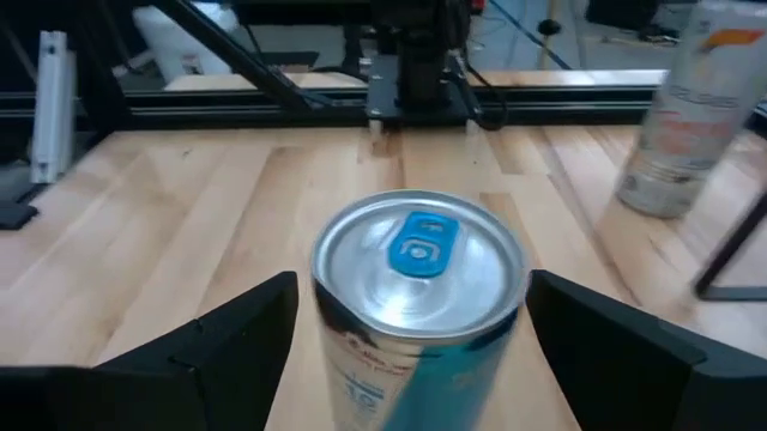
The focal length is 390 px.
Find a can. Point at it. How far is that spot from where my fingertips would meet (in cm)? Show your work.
Where the fingertips would meet: at (417, 283), depth ~ 10.9 cm
Can: at (420, 271), depth ~ 9.0 cm
Forward = object depth - fingertip depth = 9.0 - 10.9 = -1.9 cm
Right of the fingertips ~ -0.1 cm
Down from the fingertips ~ -0.6 cm
Distance = sqrt(forward**2 + right**2 + down**2) = sqrt((-1.9)**2 + (-0.1)**2 + (-0.6)**2) = 2.0 cm
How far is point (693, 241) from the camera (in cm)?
29.2
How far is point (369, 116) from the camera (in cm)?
41.9
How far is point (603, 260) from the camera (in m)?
0.278
